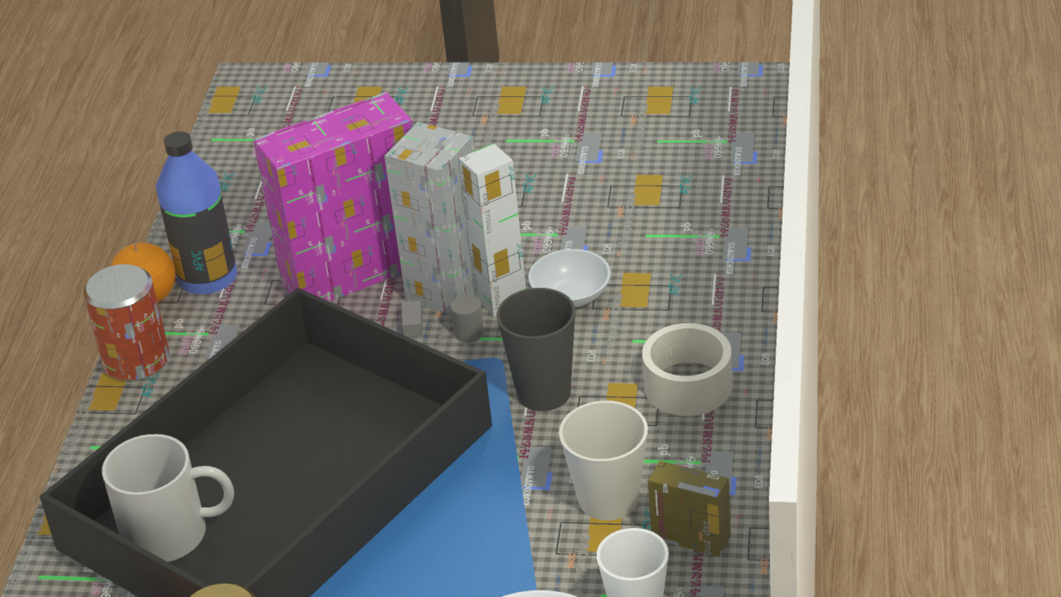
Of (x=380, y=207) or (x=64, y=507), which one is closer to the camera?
(x=64, y=507)

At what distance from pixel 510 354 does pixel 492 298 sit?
163 mm

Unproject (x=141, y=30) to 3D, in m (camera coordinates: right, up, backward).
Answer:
(-0.784, 0.540, -4.380)

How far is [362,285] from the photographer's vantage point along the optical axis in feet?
8.07

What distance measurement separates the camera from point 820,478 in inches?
127.58

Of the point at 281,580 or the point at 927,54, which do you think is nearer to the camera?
the point at 281,580

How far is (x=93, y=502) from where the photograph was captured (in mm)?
2190

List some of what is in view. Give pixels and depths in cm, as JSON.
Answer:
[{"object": "bowl", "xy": [572, 274], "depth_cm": 244.3}, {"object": "can", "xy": [126, 322], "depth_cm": 231.5}]

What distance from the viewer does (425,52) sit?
4.23 meters

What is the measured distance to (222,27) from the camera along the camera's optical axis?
4.36 meters

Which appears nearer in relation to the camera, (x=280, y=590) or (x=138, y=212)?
(x=280, y=590)

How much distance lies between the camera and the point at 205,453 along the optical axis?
226.6cm

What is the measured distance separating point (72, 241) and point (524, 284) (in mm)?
1651

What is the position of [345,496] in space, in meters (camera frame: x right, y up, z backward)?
(-0.179, -0.191, -2.096)

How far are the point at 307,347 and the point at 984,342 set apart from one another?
1435 millimetres

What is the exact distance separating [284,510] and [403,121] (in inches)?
17.91

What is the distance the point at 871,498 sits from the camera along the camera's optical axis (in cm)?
320.0

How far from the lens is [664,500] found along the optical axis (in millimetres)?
2082
